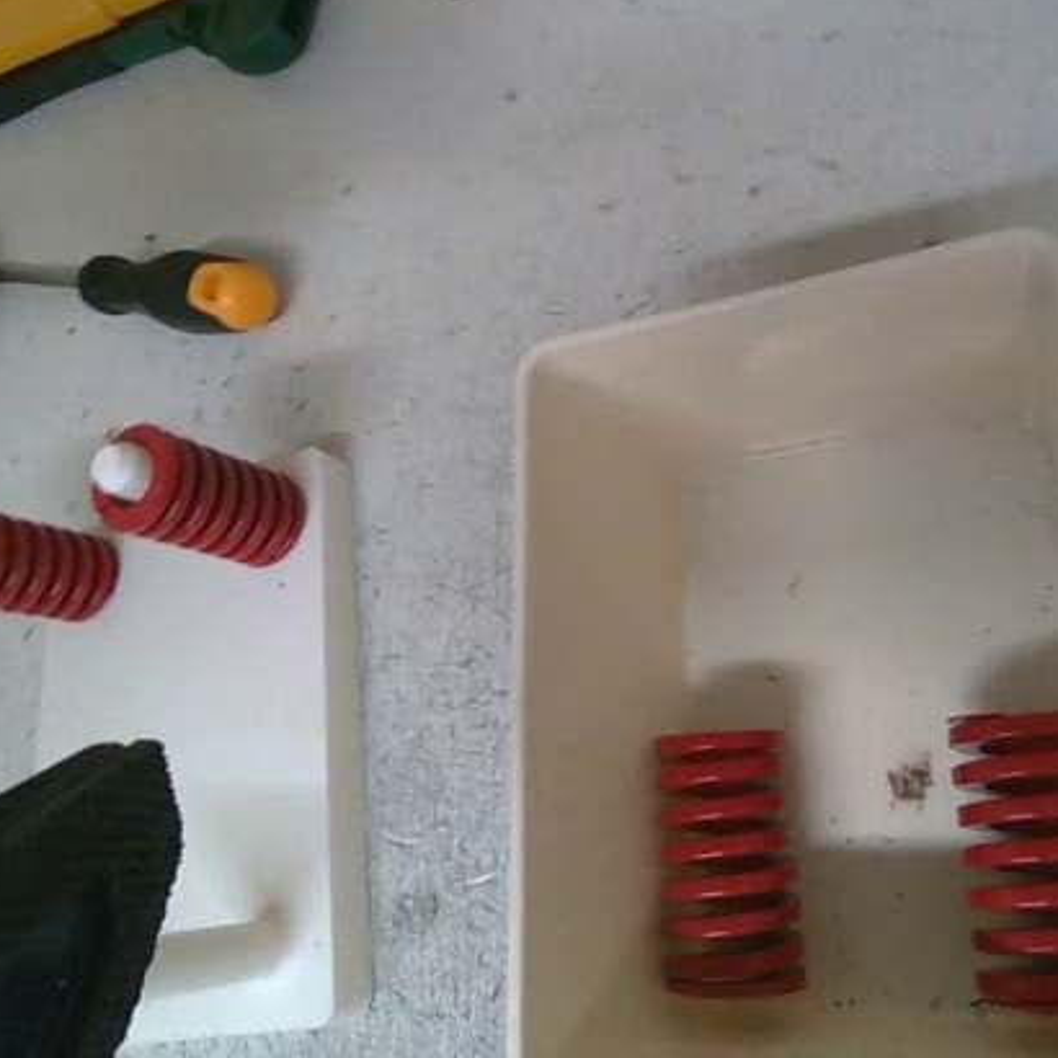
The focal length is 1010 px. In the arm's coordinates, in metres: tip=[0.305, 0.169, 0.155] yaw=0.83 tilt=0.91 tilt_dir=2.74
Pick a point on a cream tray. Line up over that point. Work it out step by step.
Cream tray: pixel (571, 674)
Where the gripper would land: (897, 804)
Offset right in the image ≈ -0.053 m
Offset up in the image ≈ 0.025 m
Image right, in the arm's axes = (cos(yaw), sin(yaw)) = (cos(0.83), sin(0.83)) = (0.675, 0.738)
Image up, in the arm's axes = (-sin(yaw), cos(yaw)) = (-0.738, 0.675)
Move = offset right × image right + offset up × image up = -0.053 × (0.675, 0.738) + 0.025 × (-0.738, 0.675) = (-0.054, -0.022) m
Target = tip + move = (0.305, 0.169) + (-0.054, -0.022) = (0.251, 0.147) m
Distance to move = √((-0.054)² + (-0.022)²) = 0.058 m
Lined up before the move (within 0.02 m)? 0.058 ≥ 0.02, so no
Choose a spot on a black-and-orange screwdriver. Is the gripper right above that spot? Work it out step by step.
Black-and-orange screwdriver: pixel (184, 290)
Where the gripper would land: (897, 804)
Offset right in the image ≈ -0.216 m
Offset up in the image ≈ 0.165 m
Image right, in the arm's axes = (cos(yaw), sin(yaw)) = (cos(0.83), sin(0.83)) = (0.675, 0.738)
Image up, in the arm's axes = (-sin(yaw), cos(yaw)) = (-0.738, 0.675)
Move = offset right × image right + offset up × image up = -0.216 × (0.675, 0.738) + 0.165 × (-0.738, 0.675) = (-0.268, -0.048) m
Target = tip + move = (0.305, 0.169) + (-0.268, -0.048) = (0.037, 0.121) m
Distance to move = √((-0.268)² + (-0.048)²) = 0.272 m
Lined up (within 0.02 m)? 0.272 ≥ 0.02, so no
